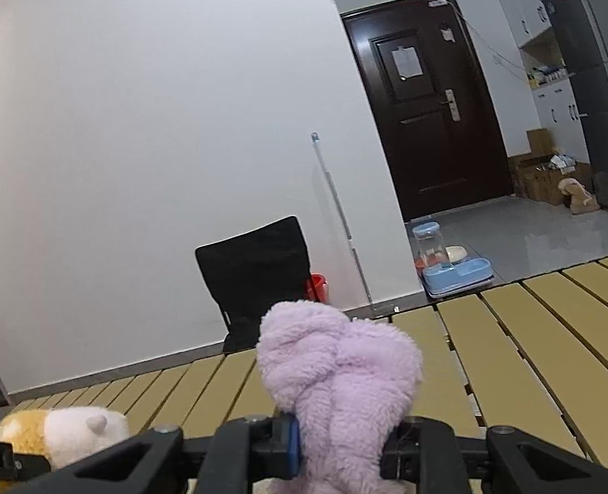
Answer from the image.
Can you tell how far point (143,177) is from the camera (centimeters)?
180.1 centimeters
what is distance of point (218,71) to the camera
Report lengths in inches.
65.5 inches
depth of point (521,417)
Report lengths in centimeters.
24.3 centimeters
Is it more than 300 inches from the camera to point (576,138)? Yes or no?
No
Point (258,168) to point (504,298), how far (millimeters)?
1402 millimeters
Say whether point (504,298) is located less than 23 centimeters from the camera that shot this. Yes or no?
No
